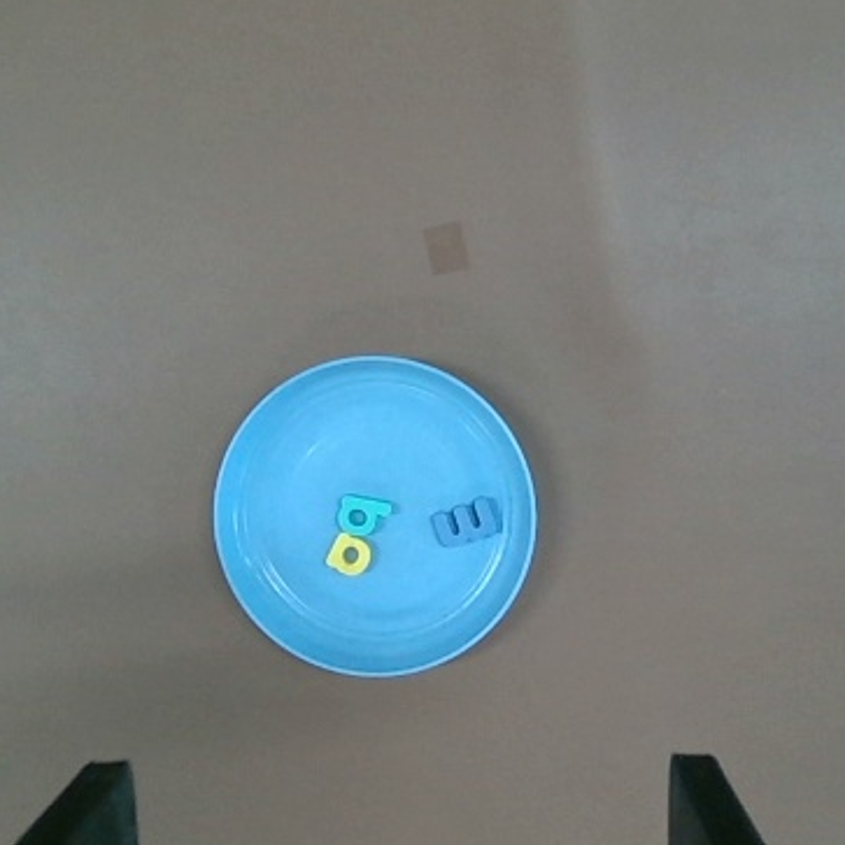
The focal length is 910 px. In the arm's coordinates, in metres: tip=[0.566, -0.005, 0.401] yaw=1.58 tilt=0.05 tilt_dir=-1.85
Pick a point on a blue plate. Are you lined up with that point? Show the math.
Blue plate: at (392, 599)
Going straight down, the gripper lands at: (476, 485)
Error right in the image ≈ -0.055 m
Error up in the image ≈ -0.072 m
Image right, in the arm's axes = (cos(yaw), sin(yaw)) = (cos(1.58), sin(1.58)) = (-0.009, 1.000)
Image up, in the arm's axes = (-sin(yaw), cos(yaw)) = (-1.000, -0.009)
Move = error right * image right + error up * image up = -0.055 * (-0.009, 1.000) + (-0.072) * (-1.000, -0.009) = (0.072, -0.054) m
Target = tip + move = (0.566, -0.005) + (0.072, -0.054) = (0.638, -0.059) m
Length of the move = sqrt(0.072^2 + (-0.054)^2) = 0.090 m
Lined up (within 0.02 m)? 0.090 >= 0.02, so no
